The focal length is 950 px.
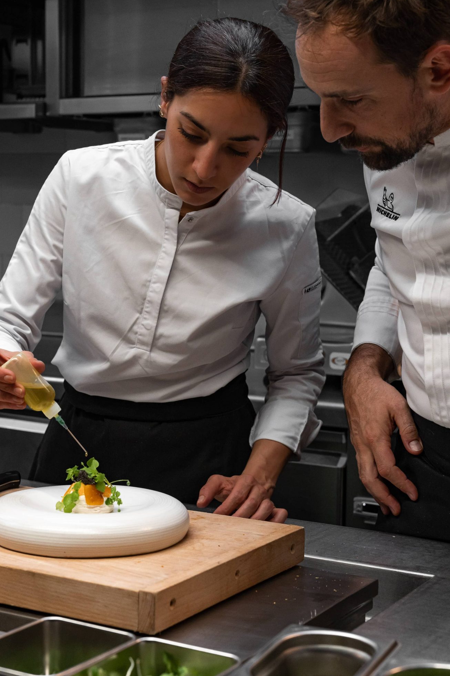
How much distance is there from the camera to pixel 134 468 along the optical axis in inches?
70.4

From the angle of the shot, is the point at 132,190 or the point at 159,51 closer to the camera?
the point at 132,190

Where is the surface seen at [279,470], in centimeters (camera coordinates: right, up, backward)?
(10, -24, -172)

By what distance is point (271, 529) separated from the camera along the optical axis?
1313 mm

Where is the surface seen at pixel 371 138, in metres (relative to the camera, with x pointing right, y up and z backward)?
(0.21, 0.29, -1.37)

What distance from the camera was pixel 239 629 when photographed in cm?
109

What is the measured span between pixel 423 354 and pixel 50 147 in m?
2.52

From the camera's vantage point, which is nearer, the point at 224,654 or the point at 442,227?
the point at 224,654

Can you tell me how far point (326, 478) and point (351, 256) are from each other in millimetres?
733

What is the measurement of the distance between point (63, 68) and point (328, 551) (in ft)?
7.49

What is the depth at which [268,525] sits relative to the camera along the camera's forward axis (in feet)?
4.40

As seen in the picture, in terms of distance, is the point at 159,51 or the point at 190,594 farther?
the point at 159,51

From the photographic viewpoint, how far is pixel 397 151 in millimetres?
1375

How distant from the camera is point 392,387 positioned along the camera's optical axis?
1.60 meters

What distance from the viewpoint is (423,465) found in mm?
1516

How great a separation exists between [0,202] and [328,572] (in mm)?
2852

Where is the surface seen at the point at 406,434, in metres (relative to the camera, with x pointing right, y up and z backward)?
(0.29, -0.15, -1.52)

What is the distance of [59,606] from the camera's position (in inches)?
44.0

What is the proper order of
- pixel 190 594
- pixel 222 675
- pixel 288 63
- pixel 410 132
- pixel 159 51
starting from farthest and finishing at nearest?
pixel 159 51 > pixel 288 63 > pixel 410 132 > pixel 190 594 > pixel 222 675

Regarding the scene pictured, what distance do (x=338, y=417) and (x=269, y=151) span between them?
3.56 feet

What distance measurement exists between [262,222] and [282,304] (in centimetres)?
16

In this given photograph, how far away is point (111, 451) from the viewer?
1.78 metres

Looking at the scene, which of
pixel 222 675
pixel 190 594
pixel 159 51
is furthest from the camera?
pixel 159 51
